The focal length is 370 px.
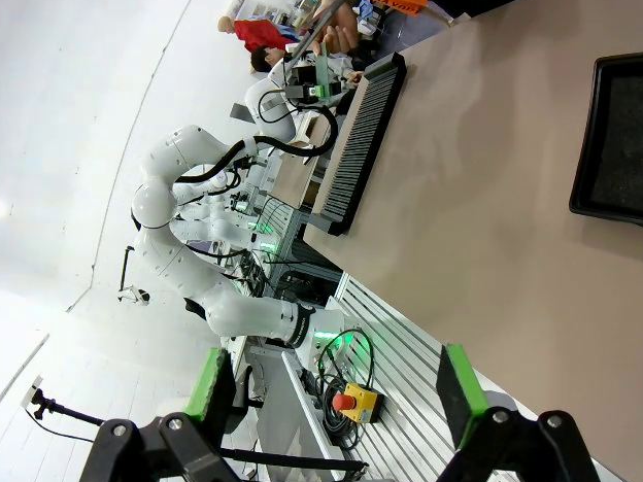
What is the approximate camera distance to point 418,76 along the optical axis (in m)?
0.771

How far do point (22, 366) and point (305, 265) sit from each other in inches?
119.77

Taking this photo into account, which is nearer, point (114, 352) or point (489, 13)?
point (489, 13)

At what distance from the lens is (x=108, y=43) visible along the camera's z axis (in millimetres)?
4081

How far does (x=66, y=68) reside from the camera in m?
3.943

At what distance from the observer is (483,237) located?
463mm

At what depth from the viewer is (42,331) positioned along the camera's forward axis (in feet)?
10.927

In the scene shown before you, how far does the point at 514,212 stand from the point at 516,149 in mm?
93

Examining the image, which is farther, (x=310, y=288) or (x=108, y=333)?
(x=108, y=333)

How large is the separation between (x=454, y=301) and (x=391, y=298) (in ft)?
0.531

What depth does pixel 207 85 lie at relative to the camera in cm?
480.7

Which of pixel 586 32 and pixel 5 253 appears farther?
pixel 5 253

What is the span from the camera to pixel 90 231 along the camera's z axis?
4827mm

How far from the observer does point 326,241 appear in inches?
39.07

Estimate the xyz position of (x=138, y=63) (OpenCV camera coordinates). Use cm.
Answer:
(-257.2, -251.1, 435.6)

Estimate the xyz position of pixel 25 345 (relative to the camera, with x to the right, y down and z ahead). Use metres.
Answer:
(-3.141, 1.089, 2.901)

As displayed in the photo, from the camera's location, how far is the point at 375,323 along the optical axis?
0.925 meters

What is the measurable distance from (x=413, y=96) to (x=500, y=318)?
1.838ft

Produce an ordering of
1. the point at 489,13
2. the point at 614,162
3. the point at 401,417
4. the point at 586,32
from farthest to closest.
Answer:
1. the point at 401,417
2. the point at 489,13
3. the point at 586,32
4. the point at 614,162

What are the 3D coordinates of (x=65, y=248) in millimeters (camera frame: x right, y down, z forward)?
(-3918, 101, 4722)

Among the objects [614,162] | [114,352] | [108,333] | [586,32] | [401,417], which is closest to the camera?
[614,162]

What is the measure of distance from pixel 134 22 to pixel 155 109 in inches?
54.50

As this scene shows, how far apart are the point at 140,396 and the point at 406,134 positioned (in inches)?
146.39
